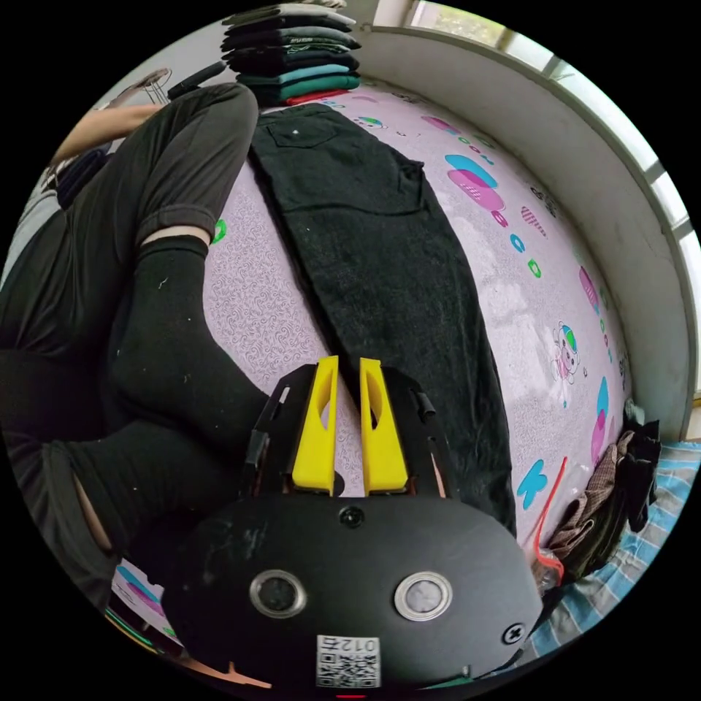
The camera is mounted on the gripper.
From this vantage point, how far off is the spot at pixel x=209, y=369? 16.0 centimetres
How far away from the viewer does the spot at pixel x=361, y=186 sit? 29.1 centimetres
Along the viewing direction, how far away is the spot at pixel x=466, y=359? 26.6 centimetres
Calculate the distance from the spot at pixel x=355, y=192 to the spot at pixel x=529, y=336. 41.3 centimetres
